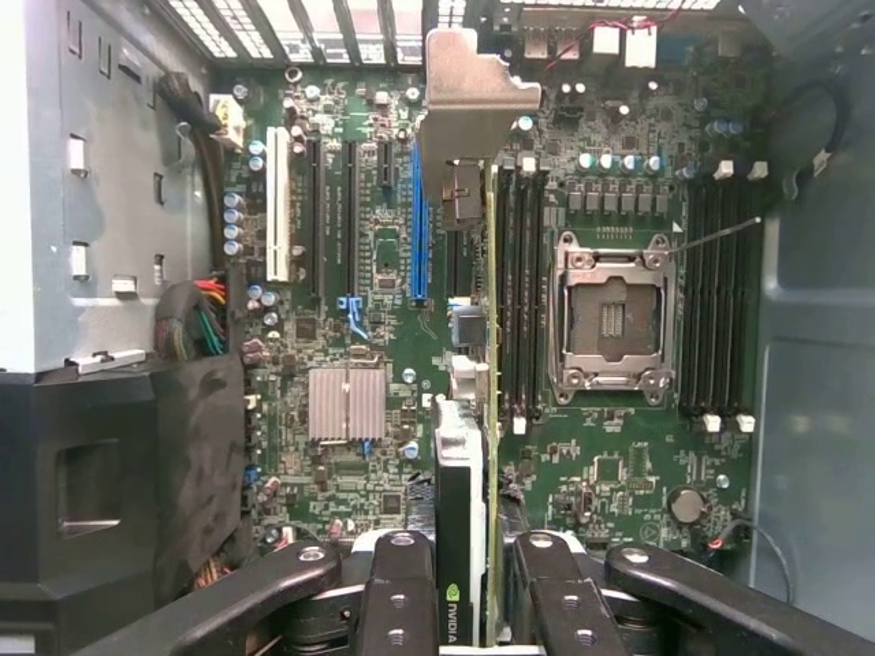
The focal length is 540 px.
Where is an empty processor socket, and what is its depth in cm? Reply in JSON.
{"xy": [613, 313], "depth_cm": 32.1}
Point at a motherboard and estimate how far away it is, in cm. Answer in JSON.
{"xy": [368, 272], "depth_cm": 31.9}
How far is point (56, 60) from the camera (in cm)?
18.4
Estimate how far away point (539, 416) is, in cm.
32.2
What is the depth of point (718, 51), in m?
0.29
